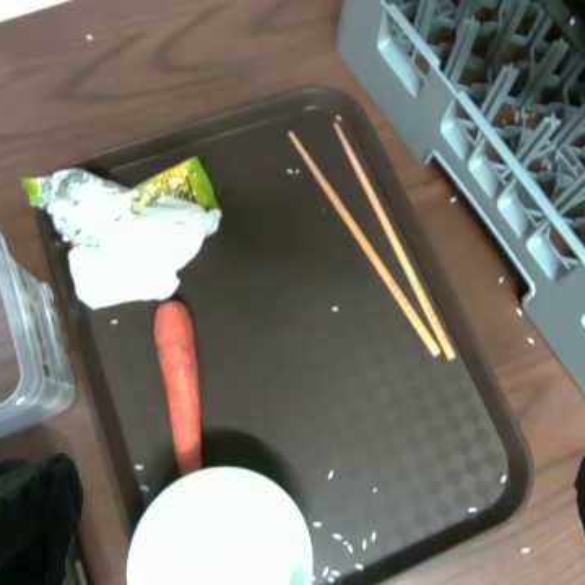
EE-frame delta to the white bowl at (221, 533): 0.08 metres left, 0.24 metres down, 0.18 metres forward.
